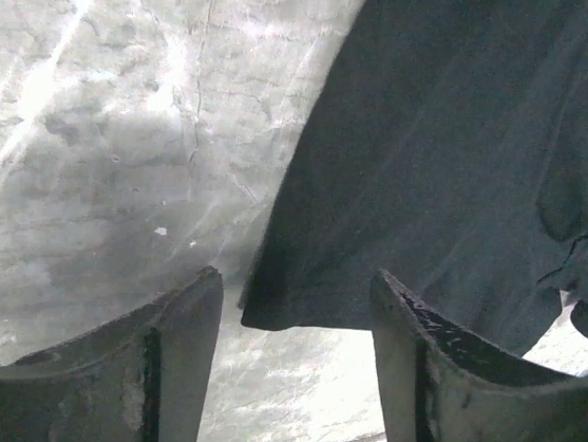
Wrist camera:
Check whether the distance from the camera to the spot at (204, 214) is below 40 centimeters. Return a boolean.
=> true
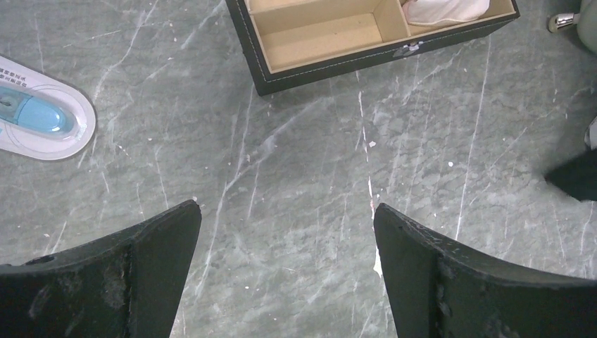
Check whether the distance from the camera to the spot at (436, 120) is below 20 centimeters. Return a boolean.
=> false
